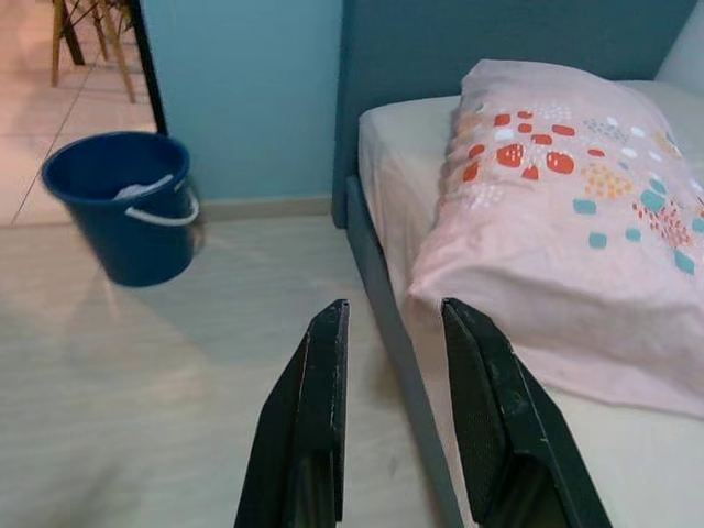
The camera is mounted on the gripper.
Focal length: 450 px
Judging by eye, point 72,201 is 894 millimetres from the camera.
The camera's distance to point 177,340 comes out to 1003 millimetres.
Along the camera's viewing axis, point 52,426 is 863 millimetres out.
The straight-line distance between point 314,31 and point 440,140 is 392 millimetres.
